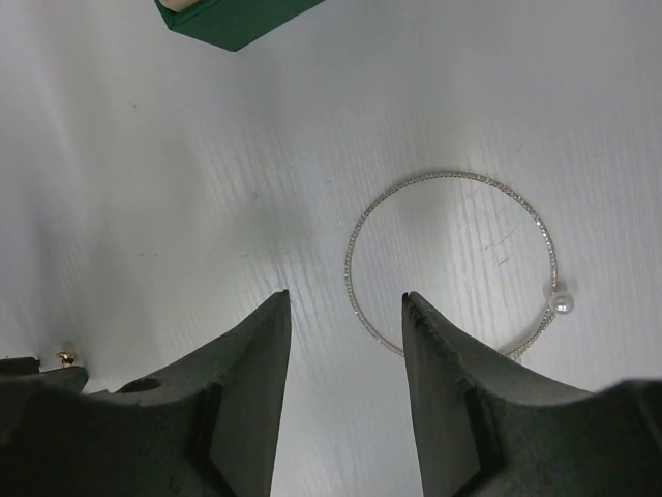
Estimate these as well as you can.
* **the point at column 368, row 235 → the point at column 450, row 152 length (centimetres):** 5.6
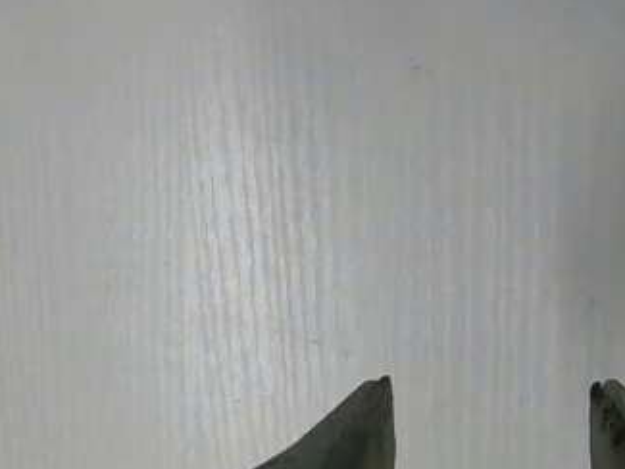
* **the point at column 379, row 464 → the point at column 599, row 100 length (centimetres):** 12.2
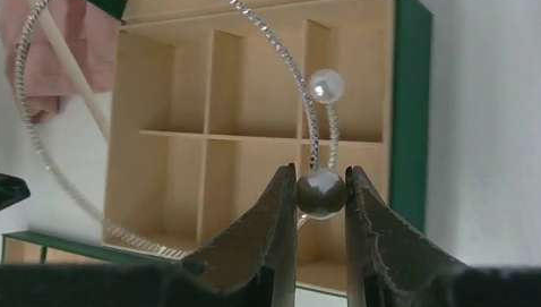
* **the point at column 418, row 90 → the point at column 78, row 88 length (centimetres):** 23.4
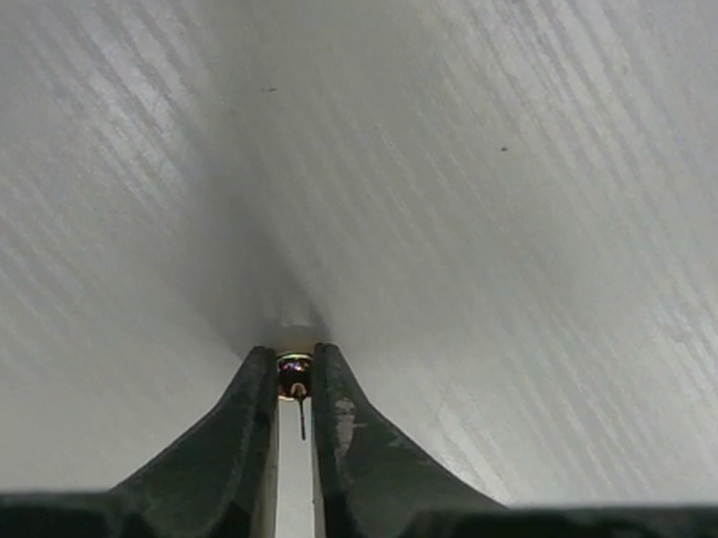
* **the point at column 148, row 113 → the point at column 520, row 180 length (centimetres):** 6.6
